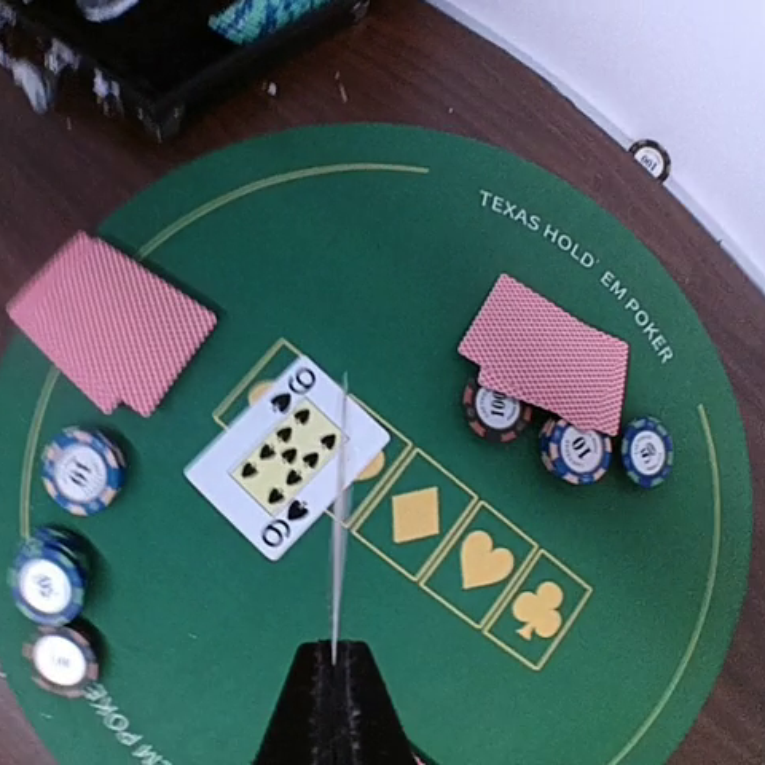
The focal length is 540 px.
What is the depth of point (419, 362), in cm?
28.9
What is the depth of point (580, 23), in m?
0.324
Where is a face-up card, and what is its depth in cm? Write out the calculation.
Location: (268, 470)
Opposite edges: (227, 519), (348, 398)
Apparent span = sqrt((348 - 227)^2 + (519 - 398)^2) = 171 px
Actual span ≈ 8.7 cm
Depth = focal length * actual span / apparent span = 540 * 8.7 / 171 = 27.5 cm
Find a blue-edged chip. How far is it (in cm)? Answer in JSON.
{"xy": [646, 447], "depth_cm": 27.7}
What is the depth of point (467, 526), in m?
0.269
